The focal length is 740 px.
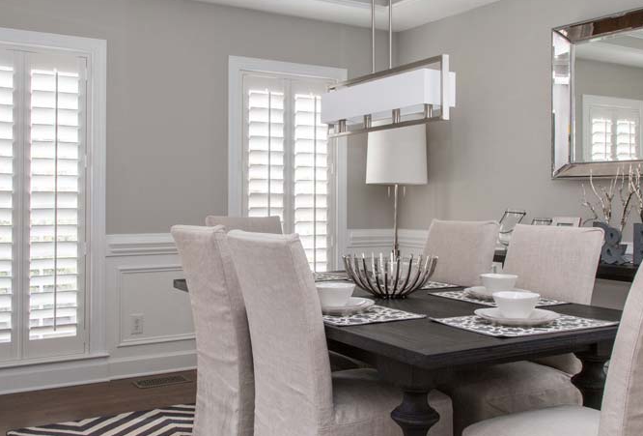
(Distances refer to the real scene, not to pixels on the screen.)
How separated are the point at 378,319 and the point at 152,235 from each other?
8.51 ft

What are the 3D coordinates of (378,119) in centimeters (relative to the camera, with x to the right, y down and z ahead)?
(25, -42, 317)

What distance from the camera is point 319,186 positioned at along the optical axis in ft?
17.2

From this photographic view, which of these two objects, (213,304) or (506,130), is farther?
(506,130)

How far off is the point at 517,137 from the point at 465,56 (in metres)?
0.76

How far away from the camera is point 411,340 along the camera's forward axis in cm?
203

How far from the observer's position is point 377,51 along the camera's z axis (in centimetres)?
548

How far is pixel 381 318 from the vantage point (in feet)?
7.90

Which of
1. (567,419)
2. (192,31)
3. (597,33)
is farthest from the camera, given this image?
(192,31)

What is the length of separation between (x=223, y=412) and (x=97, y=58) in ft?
8.40

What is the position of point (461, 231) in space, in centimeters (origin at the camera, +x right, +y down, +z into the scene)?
(70, 7, 362)

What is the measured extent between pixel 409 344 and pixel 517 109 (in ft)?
9.43

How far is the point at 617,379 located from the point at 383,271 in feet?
4.25

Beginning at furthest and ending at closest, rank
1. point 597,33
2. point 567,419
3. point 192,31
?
point 192,31
point 597,33
point 567,419

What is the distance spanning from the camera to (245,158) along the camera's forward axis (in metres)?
4.96

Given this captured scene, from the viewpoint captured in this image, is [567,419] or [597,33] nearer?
[567,419]

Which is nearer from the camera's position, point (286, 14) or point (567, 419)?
point (567, 419)

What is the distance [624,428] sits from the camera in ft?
5.47

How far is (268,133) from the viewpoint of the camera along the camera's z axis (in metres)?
5.01

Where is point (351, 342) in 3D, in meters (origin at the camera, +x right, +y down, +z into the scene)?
(0.09, 0.36, 2.16)

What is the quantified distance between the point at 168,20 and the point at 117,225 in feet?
4.35

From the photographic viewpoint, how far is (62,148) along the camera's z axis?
172 inches

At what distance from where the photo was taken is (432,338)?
2.06 metres
